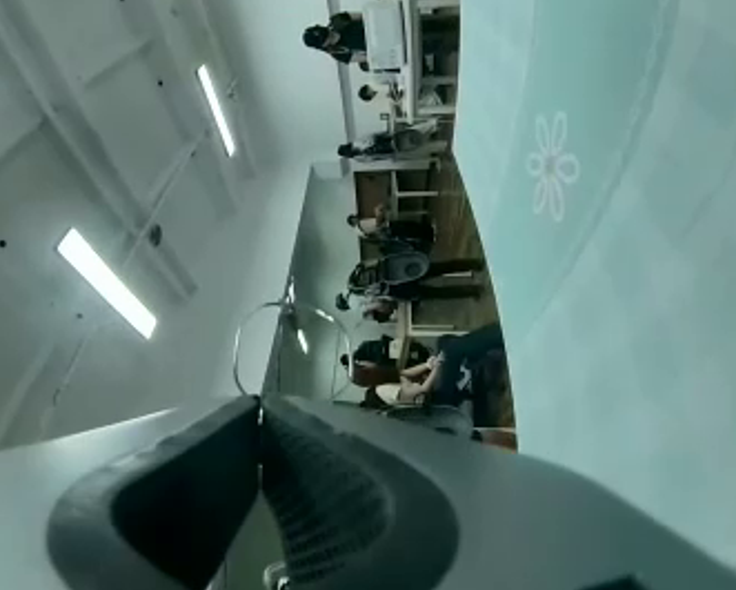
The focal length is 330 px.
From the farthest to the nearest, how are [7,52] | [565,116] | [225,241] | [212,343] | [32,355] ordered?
[225,241]
[212,343]
[32,355]
[7,52]
[565,116]

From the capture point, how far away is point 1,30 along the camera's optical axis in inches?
36.22

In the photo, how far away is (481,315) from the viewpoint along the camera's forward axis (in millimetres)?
3305

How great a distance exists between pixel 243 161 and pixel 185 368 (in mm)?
3321

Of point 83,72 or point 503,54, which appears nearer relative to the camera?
point 503,54

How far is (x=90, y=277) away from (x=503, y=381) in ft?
10.101

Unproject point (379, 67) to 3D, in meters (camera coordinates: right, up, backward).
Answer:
(0.151, 1.454, -1.939)

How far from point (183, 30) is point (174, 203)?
7.231 ft

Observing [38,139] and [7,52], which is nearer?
[7,52]

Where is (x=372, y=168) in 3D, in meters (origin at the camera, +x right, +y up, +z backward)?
(0.138, 2.037, -5.318)

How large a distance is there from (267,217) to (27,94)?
11.116ft

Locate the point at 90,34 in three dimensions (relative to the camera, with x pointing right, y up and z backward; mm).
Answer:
(-2374, 2348, -1752)

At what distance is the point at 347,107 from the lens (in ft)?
14.695

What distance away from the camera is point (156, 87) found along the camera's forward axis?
283.3 cm

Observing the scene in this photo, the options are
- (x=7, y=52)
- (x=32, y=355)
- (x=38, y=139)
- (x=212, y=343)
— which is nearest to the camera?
(x=7, y=52)

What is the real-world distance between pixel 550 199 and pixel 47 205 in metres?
3.226

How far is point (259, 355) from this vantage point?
134.58 inches

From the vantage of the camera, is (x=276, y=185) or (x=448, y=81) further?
(x=276, y=185)

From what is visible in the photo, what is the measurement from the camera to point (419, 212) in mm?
5804

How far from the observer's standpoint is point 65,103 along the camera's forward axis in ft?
5.588

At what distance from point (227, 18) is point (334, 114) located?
2.055m

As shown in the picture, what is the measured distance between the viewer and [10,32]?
1030 mm

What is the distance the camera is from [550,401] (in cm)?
48.3
